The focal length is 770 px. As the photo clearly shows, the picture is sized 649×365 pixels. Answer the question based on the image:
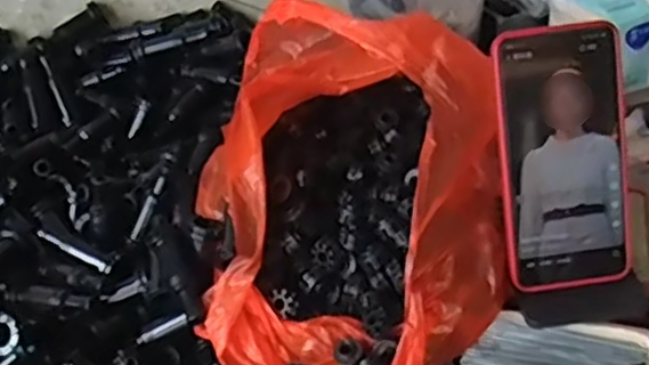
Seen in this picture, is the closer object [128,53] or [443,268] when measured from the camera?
[443,268]

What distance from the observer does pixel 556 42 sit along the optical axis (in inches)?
18.30

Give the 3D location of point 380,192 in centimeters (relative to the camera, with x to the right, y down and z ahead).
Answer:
(3.9, 0.7, 53.1)

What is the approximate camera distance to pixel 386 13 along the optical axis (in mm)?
679

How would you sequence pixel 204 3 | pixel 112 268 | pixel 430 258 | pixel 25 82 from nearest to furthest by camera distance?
pixel 430 258
pixel 112 268
pixel 25 82
pixel 204 3

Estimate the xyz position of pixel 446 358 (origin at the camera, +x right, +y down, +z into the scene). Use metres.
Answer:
(0.074, 0.107, 0.465)

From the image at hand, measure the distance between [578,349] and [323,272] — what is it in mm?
174

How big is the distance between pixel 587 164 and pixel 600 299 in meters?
0.092

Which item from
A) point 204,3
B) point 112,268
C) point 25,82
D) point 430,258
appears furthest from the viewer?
point 204,3

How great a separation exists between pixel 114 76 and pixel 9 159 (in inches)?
4.66

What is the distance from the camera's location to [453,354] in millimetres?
465

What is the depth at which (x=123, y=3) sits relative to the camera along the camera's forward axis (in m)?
0.706

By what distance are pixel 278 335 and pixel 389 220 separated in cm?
10.6

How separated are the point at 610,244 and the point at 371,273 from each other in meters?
0.154

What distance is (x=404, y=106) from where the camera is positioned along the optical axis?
23.57 inches

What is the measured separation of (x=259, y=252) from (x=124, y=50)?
0.294 m

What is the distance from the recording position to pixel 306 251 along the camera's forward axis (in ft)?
1.628

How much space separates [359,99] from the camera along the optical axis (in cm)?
60.7

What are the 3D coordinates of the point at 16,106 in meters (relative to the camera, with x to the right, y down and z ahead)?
(-0.258, -0.064, 0.648)

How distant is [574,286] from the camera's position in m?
0.492

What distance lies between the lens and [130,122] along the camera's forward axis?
2.132 feet

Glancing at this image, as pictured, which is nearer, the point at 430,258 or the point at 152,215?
the point at 430,258
